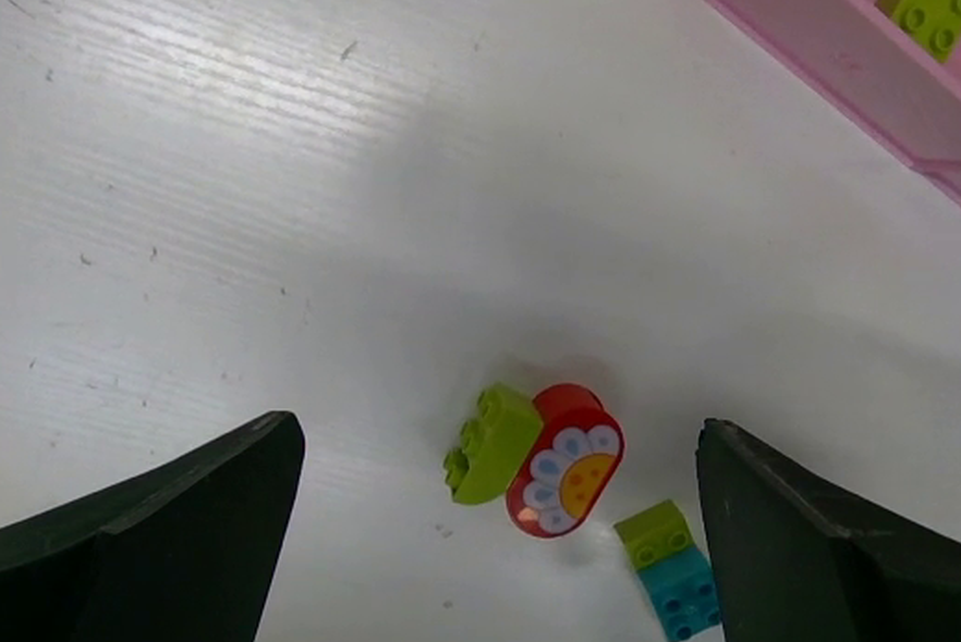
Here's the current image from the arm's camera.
The range from the camera to the curved lime brick at column 496, row 441 is 0.300 m.
The width of the curved lime brick at column 496, row 441 is 0.029 m.
Taking its longest dimension, the curved lime brick at column 496, row 441 measures about 0.052 m.
